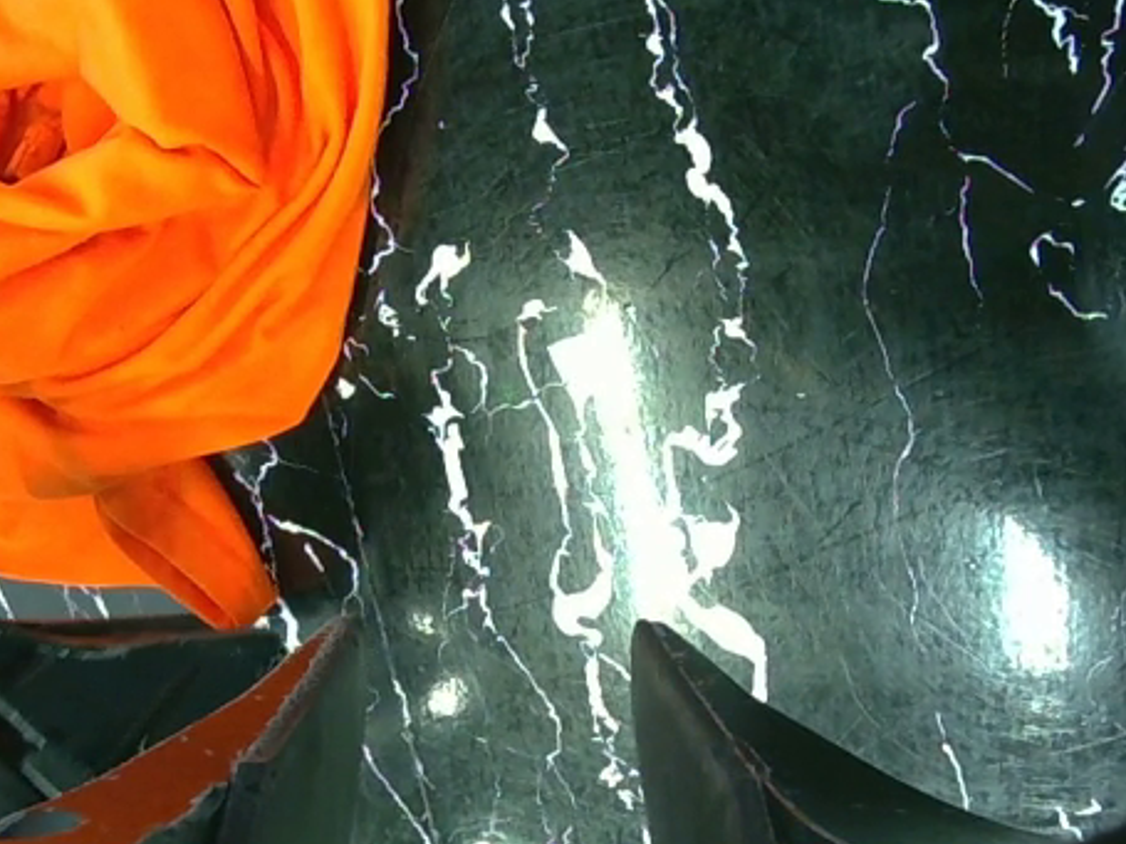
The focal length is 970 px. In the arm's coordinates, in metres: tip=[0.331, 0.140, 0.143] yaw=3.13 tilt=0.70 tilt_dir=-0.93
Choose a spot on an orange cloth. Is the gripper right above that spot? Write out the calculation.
Orange cloth: at (48, 184)
Going straight down, the gripper lands at: (724, 442)
Offset right in the image ≈ -0.164 m
Offset up in the image ≈ 0.067 m
Image right, in the arm's axes = (cos(yaw), sin(yaw)) = (cos(3.13), sin(3.13)) = (-1.000, 0.012)
Image up, in the arm's axes = (-sin(yaw), cos(yaw)) = (-0.012, -1.000)
Move = offset right · image right + offset up · image up = -0.164 · (-1.000, 0.012) + 0.067 · (-0.012, -1.000) = (0.163, -0.069) m
Goal = tip + move = (0.331, 0.140) + (0.163, -0.069) = (0.494, 0.071) m
Length of the move = √(0.163² + (-0.069)²) = 0.177 m
Lined up (within 0.02 m)? 0.177 ≥ 0.02, so no
